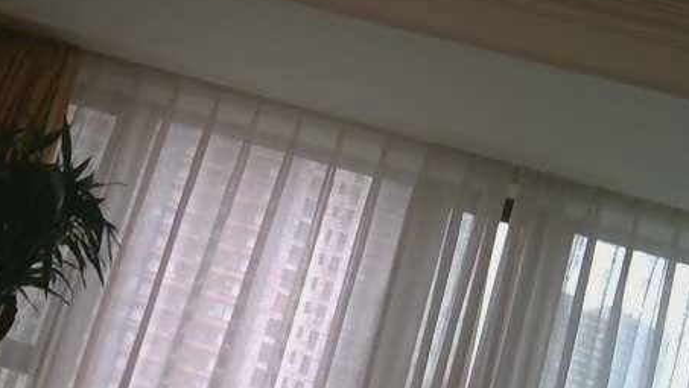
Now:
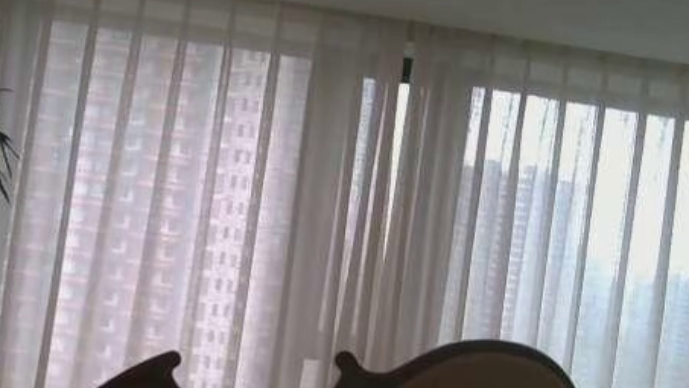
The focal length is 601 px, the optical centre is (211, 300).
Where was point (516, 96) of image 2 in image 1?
[621, 250]
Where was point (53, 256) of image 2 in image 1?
[134, 337]
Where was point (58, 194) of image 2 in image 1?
[148, 279]
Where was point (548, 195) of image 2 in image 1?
[650, 353]
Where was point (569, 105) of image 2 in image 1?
[679, 266]
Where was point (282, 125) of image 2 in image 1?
[375, 246]
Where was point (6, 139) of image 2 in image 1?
[112, 228]
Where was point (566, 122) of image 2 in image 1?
[675, 282]
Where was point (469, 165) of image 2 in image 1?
[565, 310]
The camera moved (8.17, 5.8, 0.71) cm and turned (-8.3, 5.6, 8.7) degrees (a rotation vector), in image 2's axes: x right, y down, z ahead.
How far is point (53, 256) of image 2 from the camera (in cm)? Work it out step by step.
Same point in image 1: (134, 337)
Lens distortion: small
Without the rotation = (134, 337) rotated by (8.3, -5.6, -8.7) degrees = (73, 266)
Disparity in x = 73 - 53 = 20 px
Pixels from centre = 73 - 211 = -138 px
Depth = (focal length · move right - pixels from centre · move ahead) / disparity = (601 · 8.17 - (-138) · 0.71) / 20 = (4910.17 - (-97.98)) / 20 = 5008.15 / 20 = 250.4 cm
